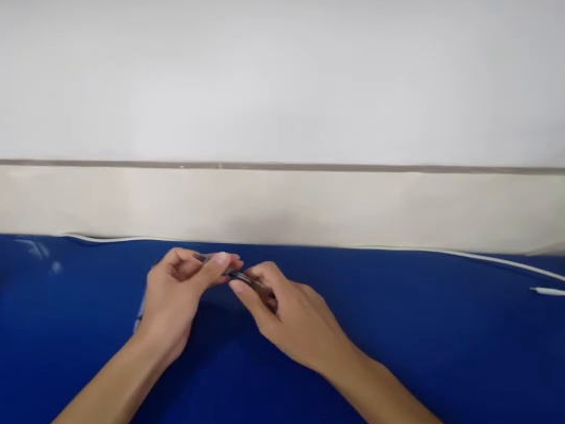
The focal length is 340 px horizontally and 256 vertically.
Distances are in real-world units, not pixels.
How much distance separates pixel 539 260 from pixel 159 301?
0.586 m

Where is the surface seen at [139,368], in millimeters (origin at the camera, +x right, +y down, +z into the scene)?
(-136, 190, 343)

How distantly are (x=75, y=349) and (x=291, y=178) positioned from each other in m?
0.546

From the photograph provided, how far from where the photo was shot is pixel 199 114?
434 mm

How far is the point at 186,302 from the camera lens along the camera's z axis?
38.4 cm

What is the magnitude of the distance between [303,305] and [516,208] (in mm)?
381

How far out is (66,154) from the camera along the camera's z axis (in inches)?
16.63

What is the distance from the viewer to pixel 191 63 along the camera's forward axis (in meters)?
0.409

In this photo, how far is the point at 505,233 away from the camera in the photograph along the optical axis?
642 mm

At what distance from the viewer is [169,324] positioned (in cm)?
36.6

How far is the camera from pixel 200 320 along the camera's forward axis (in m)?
0.487

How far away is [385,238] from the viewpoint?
2.029ft

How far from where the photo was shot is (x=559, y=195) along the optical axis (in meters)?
0.596

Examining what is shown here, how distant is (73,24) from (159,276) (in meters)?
0.453

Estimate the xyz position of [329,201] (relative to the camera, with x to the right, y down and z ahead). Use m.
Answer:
(0.063, -0.024, 0.543)

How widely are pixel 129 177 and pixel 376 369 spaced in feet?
1.276

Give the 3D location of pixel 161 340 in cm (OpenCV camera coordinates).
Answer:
(-12.1, 16.5, 35.8)
